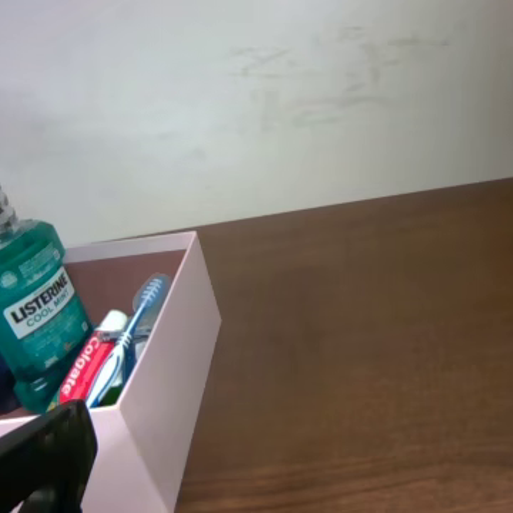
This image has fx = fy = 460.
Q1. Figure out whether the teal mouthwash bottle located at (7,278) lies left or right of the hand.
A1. left

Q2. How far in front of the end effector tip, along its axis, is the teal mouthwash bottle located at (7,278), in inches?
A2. 7.6 in

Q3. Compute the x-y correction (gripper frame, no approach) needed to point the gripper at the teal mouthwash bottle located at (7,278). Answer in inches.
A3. left by 8.0 in / down by 2.6 in

